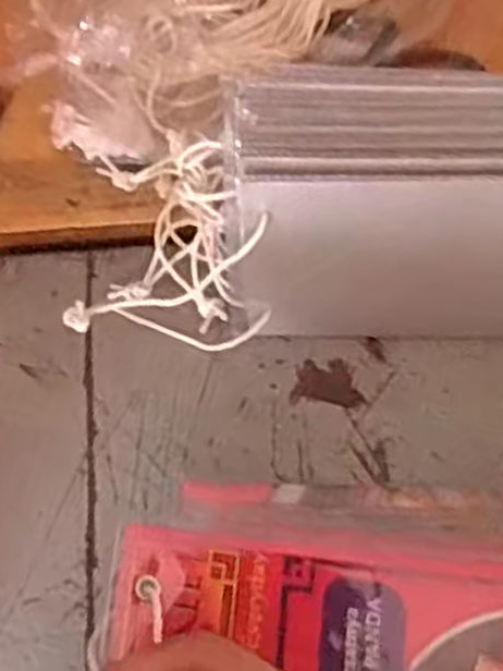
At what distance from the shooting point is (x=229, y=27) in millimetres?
398

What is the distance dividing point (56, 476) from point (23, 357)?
2.26 inches

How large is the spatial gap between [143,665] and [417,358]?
0.198 meters

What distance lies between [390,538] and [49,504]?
15.1 centimetres

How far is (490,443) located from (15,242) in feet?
0.783

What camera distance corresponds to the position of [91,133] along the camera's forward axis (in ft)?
1.308

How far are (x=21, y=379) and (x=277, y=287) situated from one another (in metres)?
0.126

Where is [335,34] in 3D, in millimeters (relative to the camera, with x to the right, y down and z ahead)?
(41, -145, 409)

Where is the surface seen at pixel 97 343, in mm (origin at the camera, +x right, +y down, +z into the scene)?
(-71, 3, 404)

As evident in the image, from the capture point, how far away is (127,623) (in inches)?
11.50

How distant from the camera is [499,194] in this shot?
1.275 ft

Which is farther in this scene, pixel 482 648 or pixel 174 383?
pixel 174 383

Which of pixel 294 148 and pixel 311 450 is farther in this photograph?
pixel 311 450

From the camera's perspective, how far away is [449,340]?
40.1cm

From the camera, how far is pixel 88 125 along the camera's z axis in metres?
0.398

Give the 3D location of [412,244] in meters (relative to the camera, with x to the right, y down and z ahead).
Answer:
(0.073, -0.042, 0.396)

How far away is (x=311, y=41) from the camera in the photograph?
40.6cm

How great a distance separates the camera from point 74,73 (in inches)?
15.05

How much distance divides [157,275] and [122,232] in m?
0.031

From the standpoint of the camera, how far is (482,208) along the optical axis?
1.281 feet
